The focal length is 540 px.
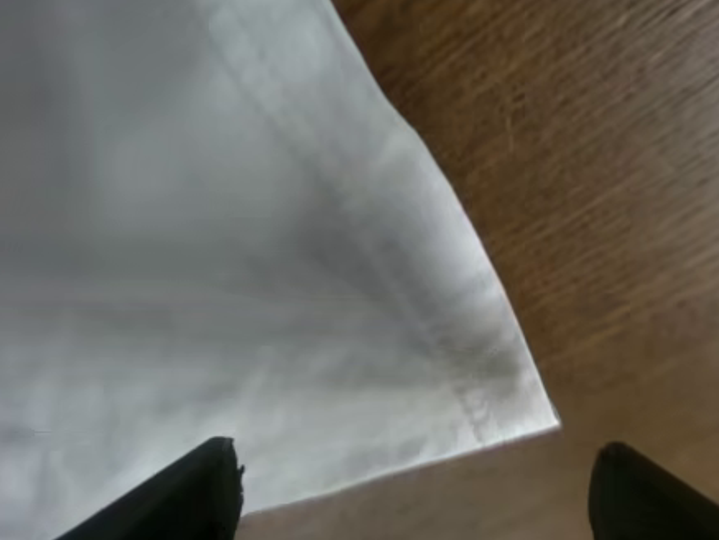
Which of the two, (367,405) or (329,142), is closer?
(329,142)

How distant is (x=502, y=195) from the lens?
0.327 feet

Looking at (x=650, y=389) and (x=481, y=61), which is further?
(x=650, y=389)

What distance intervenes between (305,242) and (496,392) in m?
0.056

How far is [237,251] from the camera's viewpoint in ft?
0.382

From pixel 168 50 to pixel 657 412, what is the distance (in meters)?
0.127

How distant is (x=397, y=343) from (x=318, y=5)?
0.070 meters

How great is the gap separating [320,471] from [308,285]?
0.060 metres

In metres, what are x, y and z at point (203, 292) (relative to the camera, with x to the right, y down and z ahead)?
(-0.035, 0.005, 0.124)

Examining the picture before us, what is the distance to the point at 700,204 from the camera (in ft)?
0.304

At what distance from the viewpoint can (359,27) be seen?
90 millimetres

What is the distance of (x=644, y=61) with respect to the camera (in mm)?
83

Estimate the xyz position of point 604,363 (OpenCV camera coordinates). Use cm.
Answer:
(5.5, 2.1, 11.4)

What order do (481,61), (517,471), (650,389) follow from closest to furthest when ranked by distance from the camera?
(481,61)
(650,389)
(517,471)

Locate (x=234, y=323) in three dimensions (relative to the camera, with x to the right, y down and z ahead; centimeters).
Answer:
(-2.8, 1.2, 12.7)

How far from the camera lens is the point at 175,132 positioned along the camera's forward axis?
0.347 feet

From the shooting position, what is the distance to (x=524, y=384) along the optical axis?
0.120 metres

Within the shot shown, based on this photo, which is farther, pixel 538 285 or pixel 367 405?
pixel 367 405

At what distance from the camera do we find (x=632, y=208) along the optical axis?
96 mm

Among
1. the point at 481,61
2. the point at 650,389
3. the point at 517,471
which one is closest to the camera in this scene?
the point at 481,61

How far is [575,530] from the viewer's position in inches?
5.63

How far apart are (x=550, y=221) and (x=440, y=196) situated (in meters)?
0.022

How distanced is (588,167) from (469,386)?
0.057 metres
